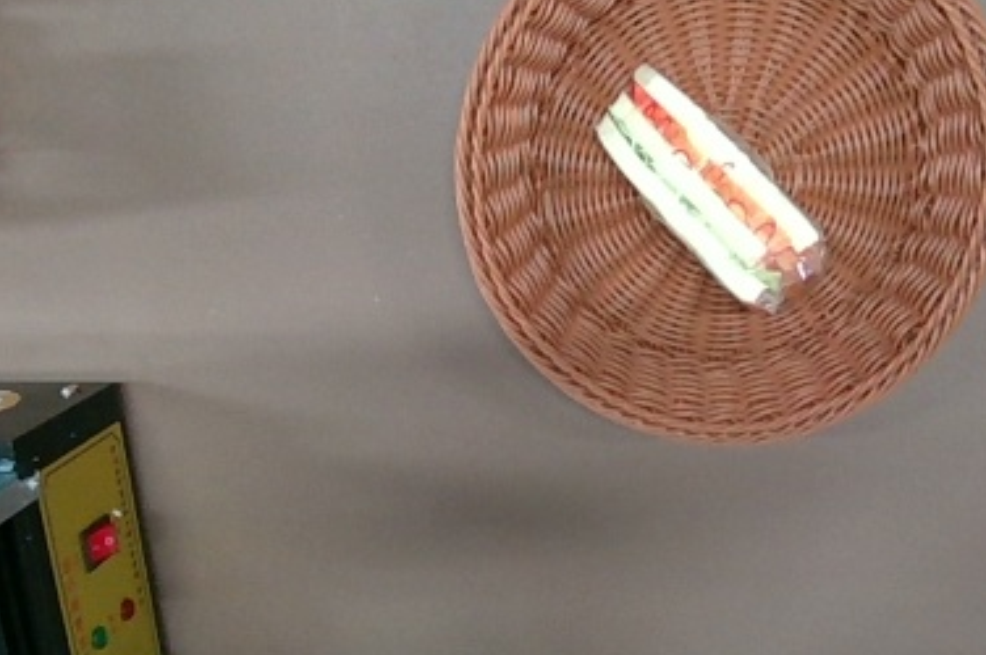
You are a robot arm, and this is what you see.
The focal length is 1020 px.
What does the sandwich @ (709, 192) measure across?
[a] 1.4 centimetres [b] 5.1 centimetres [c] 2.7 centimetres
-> [b]
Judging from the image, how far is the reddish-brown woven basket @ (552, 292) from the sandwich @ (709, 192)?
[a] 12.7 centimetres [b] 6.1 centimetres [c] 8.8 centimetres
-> [a]
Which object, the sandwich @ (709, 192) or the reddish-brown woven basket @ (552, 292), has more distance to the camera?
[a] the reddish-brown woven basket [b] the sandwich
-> [a]
